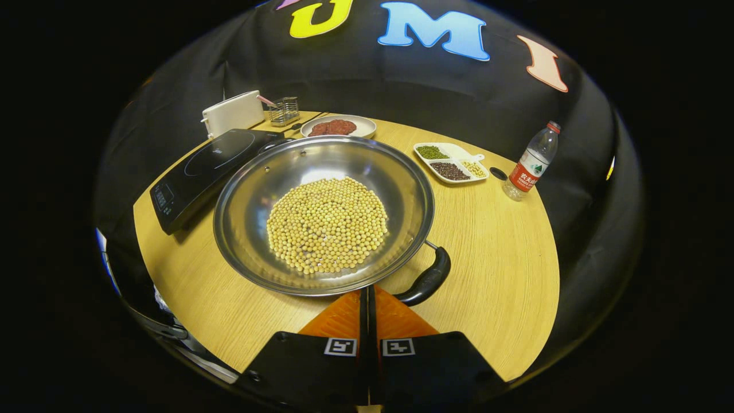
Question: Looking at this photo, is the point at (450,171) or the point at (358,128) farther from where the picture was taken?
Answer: Farther: the point at (358,128)

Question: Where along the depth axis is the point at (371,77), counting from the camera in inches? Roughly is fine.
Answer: It's roughly 19in from the lens.

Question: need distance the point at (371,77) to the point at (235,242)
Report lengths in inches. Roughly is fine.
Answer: roughly 26in

